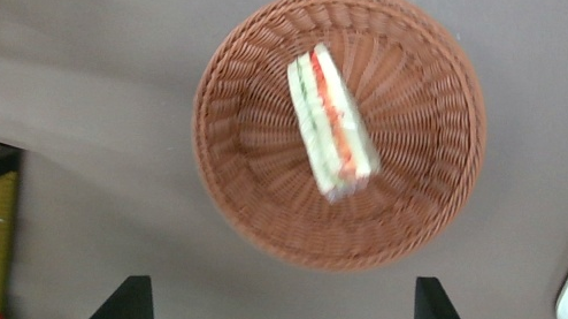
Can you estimate how wide the basket actually is? Give it in cm.
Answer:
29.1
How far away does the basket sit from the point where this was shot? Give it in cm.
Answer:
46.9
